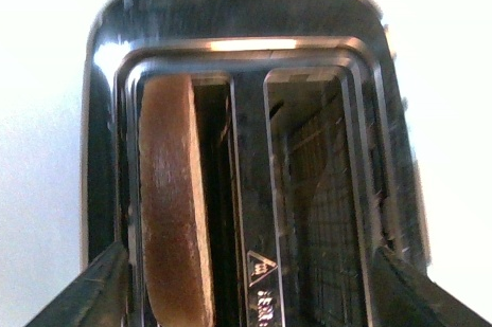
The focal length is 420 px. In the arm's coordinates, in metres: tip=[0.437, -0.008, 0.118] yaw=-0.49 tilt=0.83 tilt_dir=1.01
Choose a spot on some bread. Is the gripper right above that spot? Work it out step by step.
Bread: at (174, 219)
Going straight down, the gripper lands at: (222, 270)
Offset right in the picture: about -0.018 m
Offset up in the picture: about 0.017 m
Picture right, in the arm's axes = (cos(yaw), sin(yaw)) = (cos(-0.49), sin(-0.49)) = (0.882, -0.471)
Picture up, in the arm's axes = (-sin(yaw), cos(yaw)) = (0.471, 0.882)
Move = offset right * picture right + offset up * picture up = -0.018 * (0.882, -0.471) + 0.017 * (0.471, 0.882) = (-0.008, 0.023) m
New position = tip + move = (0.437, -0.008) + (-0.008, 0.023) = (0.429, 0.015) m
Length of the move = sqrt((-0.008)^2 + 0.023^2) = 0.024 m
Lined up (within 0.02 m)? 0.024 >= 0.02, so no
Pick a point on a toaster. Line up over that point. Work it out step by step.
Toaster: at (251, 54)
Going straight down, the gripper lands at: (222, 270)
Offset right in the picture: about 0.014 m
Offset up in the picture: about 0.098 m
Picture right, in the arm's axes = (cos(yaw), sin(yaw)) = (cos(-0.49), sin(-0.49)) = (0.882, -0.471)
Picture up, in the arm's axes = (-sin(yaw), cos(yaw)) = (0.471, 0.882)
Move = offset right * picture right + offset up * picture up = 0.014 * (0.882, -0.471) + 0.098 * (0.471, 0.882) = (0.059, 0.080) m
New position = tip + move = (0.437, -0.008) + (0.059, 0.080) = (0.496, 0.072) m
Length of the move = sqrt(0.059^2 + 0.080^2) = 0.099 m
Lined up before moving (within 0.02 m)? 0.099 >= 0.02, so no
